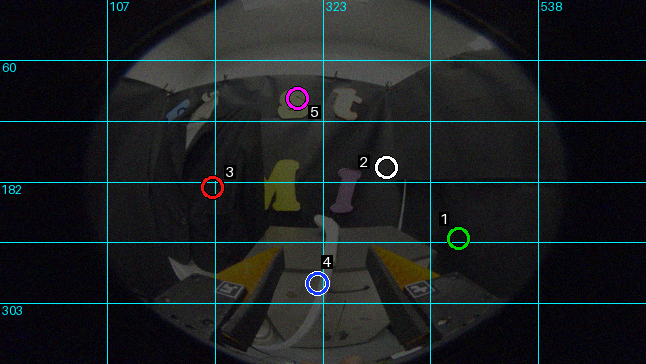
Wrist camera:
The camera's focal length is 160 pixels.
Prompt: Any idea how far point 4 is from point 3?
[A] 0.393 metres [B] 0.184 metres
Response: [A] 0.393 metres

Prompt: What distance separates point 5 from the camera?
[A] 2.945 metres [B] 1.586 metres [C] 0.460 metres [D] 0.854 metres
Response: [D] 0.854 metres

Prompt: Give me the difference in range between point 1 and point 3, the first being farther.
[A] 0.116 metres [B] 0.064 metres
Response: [A] 0.116 metres

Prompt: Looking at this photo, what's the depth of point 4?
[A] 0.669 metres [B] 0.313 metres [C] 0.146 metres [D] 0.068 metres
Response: [B] 0.313 metres

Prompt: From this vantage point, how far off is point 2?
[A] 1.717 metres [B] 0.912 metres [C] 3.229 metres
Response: [B] 0.912 metres

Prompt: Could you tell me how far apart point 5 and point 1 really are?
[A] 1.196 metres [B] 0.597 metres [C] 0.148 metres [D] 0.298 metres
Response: [A] 1.196 metres

